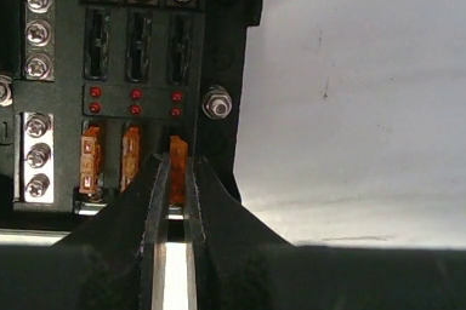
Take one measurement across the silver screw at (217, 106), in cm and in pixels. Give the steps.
Real size ≈ 1.0 cm
Opposite edges: (217, 86), (217, 119)
Size in the image = 119 - 86 = 33 px
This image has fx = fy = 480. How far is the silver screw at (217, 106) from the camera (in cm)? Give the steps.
Depth = focal length · real size / size in the image = 480 · 1.0 / 33 = 14.5 cm
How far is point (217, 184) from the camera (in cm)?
11.4
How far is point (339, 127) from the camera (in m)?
0.18
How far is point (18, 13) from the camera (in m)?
0.14
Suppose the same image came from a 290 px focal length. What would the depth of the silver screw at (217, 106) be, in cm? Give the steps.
Depth = focal length · real size / size in the image = 290 · 1.0 / 33 = 8.8 cm
